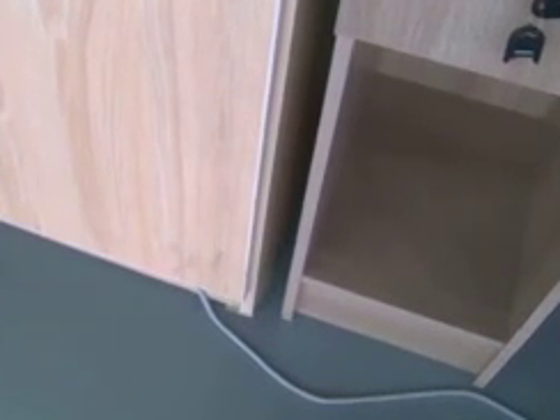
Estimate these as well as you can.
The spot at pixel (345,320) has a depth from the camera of 100.9 cm.
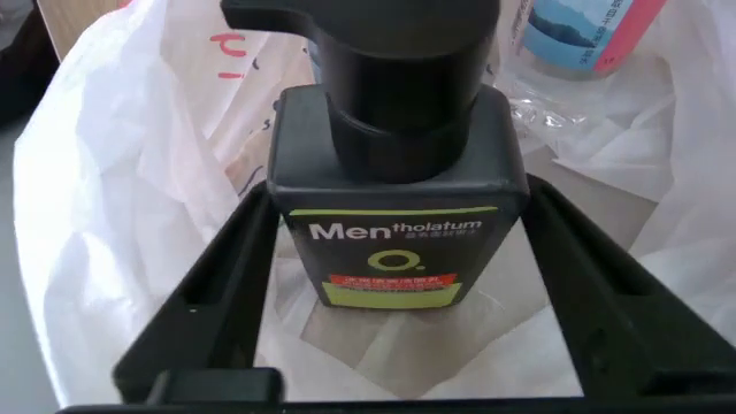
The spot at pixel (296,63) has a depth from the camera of 20.7 cm.
